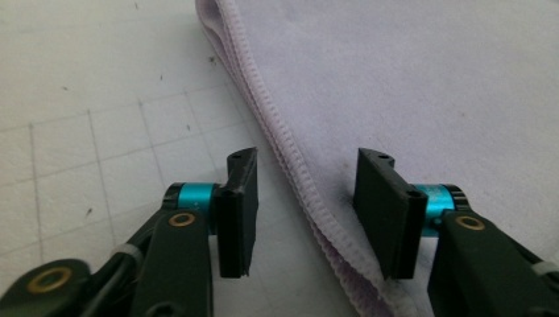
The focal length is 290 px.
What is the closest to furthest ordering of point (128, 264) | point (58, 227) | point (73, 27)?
1. point (128, 264)
2. point (58, 227)
3. point (73, 27)

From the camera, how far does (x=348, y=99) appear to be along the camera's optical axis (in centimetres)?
13.9

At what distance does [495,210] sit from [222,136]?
0.112 m

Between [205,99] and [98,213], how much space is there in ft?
0.207

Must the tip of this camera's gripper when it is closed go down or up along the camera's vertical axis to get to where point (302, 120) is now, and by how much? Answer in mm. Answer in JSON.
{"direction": "up", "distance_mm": 22}

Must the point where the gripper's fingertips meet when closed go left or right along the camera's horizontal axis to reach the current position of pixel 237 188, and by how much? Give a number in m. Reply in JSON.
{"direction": "left", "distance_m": 0.021}

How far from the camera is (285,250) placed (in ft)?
0.334

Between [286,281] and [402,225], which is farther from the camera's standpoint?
[286,281]

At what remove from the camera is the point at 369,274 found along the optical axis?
0.081 m

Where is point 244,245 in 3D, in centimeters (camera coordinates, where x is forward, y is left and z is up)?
(7.2, 0.9, -2.2)

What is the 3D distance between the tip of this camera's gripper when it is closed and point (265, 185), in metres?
0.016

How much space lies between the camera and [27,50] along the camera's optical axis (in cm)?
12.6

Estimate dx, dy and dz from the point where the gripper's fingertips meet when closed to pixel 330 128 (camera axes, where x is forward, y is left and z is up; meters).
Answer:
(0.009, -0.011, 0.019)

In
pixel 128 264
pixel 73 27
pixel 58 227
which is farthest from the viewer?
pixel 73 27

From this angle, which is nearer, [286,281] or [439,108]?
[286,281]

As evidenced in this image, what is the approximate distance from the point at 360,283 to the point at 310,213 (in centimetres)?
2.9

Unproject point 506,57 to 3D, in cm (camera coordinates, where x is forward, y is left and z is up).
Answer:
(19.9, -16.1, 7.0)

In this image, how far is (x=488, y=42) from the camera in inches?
8.02

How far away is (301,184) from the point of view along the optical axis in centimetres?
10.2

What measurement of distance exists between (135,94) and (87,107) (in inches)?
0.75

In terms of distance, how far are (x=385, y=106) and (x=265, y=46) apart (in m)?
0.070

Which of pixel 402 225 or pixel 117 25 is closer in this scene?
pixel 402 225

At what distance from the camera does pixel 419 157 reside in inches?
4.84

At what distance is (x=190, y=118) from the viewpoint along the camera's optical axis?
0.124 m

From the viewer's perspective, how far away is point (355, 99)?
0.141m

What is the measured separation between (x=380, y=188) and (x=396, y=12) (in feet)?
0.541

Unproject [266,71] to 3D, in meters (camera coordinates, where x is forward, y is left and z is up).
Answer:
(0.140, 0.006, 0.042)
